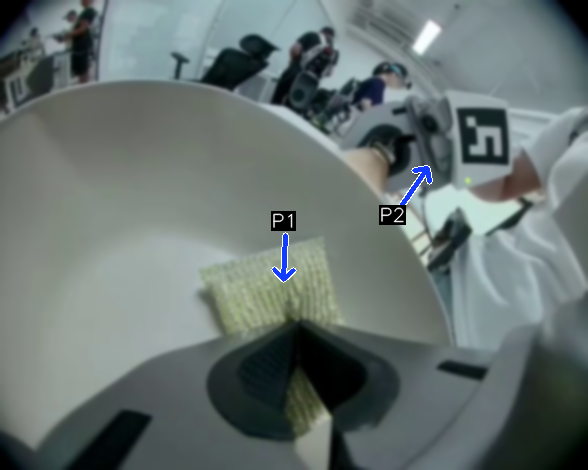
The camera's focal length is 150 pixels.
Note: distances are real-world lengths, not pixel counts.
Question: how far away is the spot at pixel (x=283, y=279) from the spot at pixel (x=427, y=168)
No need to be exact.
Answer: 0.19 metres

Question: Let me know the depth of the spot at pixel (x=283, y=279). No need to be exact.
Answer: 0.11 metres

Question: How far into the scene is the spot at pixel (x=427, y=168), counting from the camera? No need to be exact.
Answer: 0.14 metres

